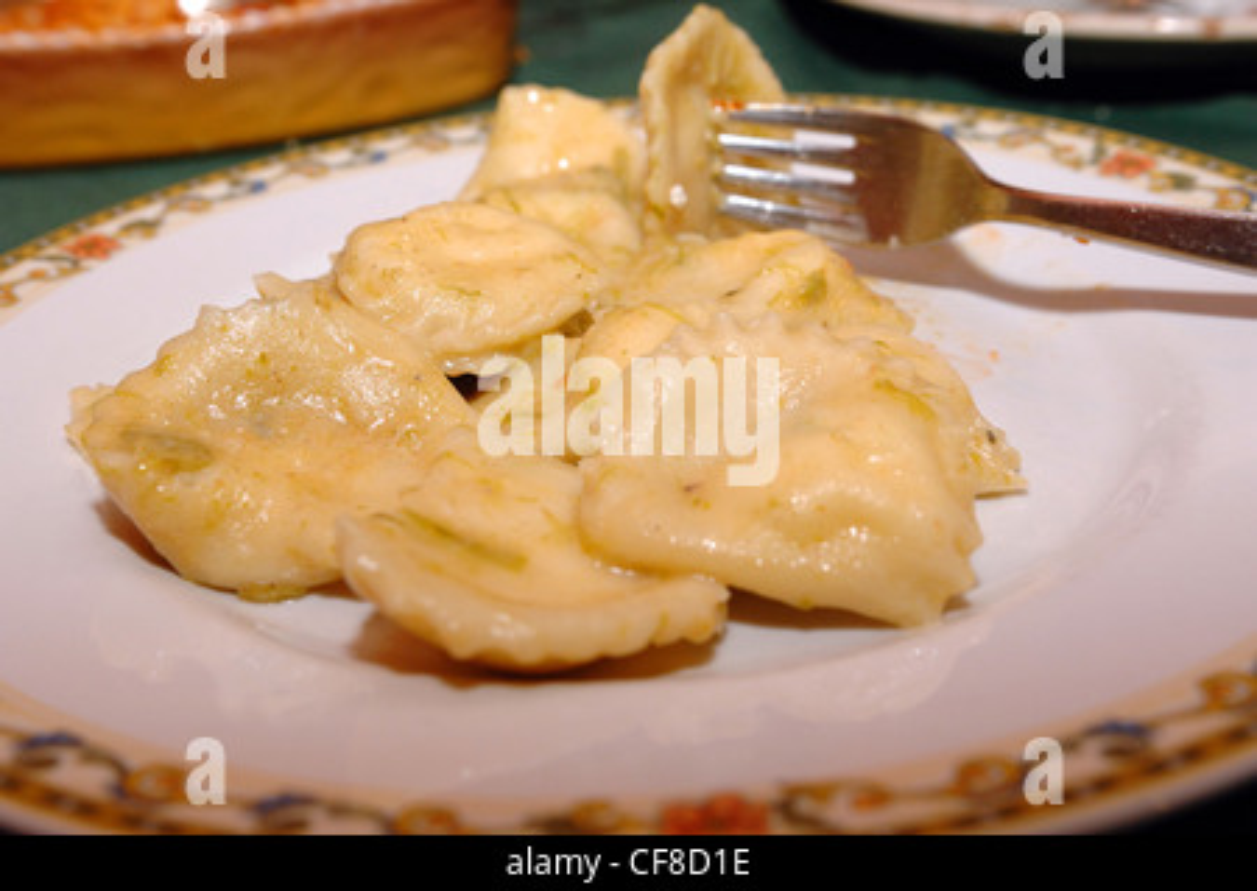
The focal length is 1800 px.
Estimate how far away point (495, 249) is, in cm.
34.8
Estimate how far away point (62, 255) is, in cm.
38.8
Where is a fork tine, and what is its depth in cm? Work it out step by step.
Pixel: (811, 118)
Edge pixels: (716, 110), (914, 124)
Span in the image = √((914 - 716)² + (124 - 110)²) = 198 px
Real span ≈ 4.3 cm
Depth = focal length · real span / span in the image = 1800 · 4.3 / 198 = 39.1 cm
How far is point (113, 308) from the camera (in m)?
0.375
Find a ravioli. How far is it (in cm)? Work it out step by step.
Pixel: (825, 479)
Edge pixels: (585, 501), (1015, 456)
Span in the image = √((1015 - 585)² + (501 - 456)²) = 432 px
Real span ≈ 6.8 cm
Depth = focal length · real span / span in the image = 1800 · 6.8 / 432 = 28.3 cm
